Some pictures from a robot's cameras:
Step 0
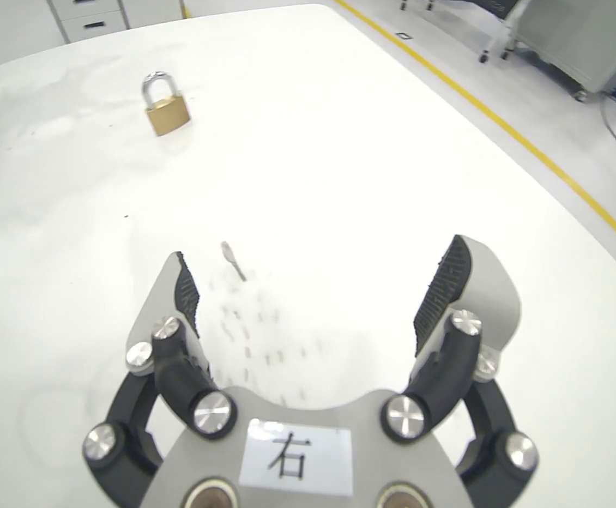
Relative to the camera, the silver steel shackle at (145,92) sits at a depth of 26.9 centimetres.
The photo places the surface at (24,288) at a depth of 19.6 centimetres.
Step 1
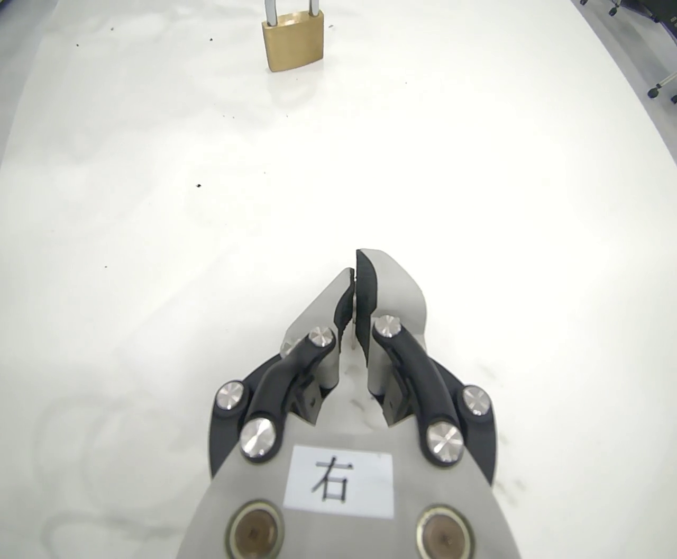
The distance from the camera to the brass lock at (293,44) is 18.1 centimetres.
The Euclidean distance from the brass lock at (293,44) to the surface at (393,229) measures 15.5 centimetres.
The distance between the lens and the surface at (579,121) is 20.6 centimetres.
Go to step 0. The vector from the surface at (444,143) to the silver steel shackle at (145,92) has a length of 37.0 centimetres.
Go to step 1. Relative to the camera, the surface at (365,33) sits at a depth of 21.3 centimetres.
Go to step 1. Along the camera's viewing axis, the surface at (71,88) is 18.1 centimetres out.
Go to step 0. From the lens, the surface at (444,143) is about 32.9 centimetres away.
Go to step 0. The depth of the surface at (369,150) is 30.4 centimetres.
